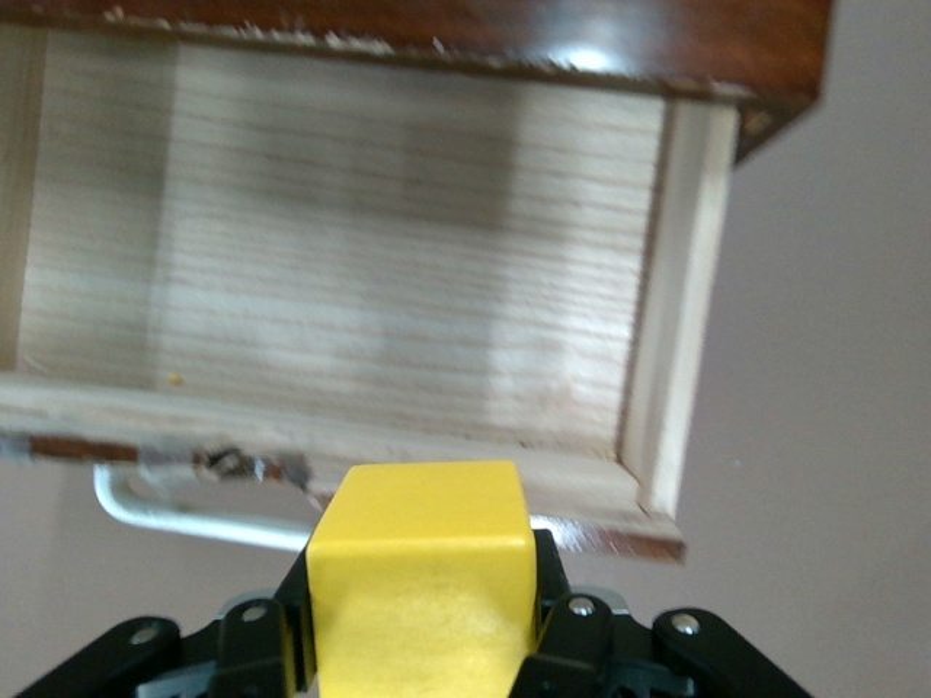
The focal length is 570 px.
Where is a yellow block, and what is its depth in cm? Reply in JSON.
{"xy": [422, 553], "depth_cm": 12.5}
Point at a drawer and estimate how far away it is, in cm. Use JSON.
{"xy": [346, 262], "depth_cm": 27.7}
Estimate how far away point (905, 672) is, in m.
0.38
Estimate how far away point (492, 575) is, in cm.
12.5
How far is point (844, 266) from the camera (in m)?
0.37
